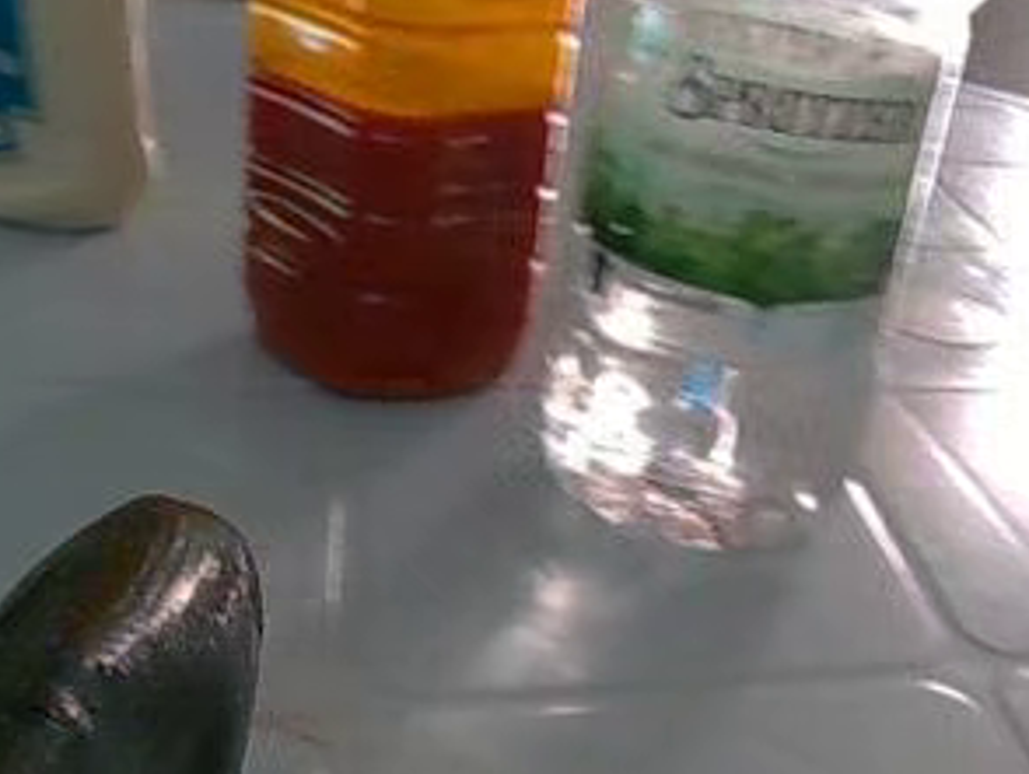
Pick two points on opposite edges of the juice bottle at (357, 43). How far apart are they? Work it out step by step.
Actual span ≈ 6.2 cm
Edges: (246, 38), (561, 55)
Span in pixels = √((561 − 246)² + (55 − 38)²) = 315 px
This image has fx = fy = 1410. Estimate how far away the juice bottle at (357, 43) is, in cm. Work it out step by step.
Depth = focal length × actual span ÷ span in pixels = 1410 × 6.2 ÷ 315 = 27.8 cm
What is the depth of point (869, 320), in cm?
23.8
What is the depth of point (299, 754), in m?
0.195
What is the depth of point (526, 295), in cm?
30.5
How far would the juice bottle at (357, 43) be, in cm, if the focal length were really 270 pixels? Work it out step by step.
Depth = focal length × actual span ÷ span in pixels = 270 × 6.2 ÷ 315 = 5.3 cm
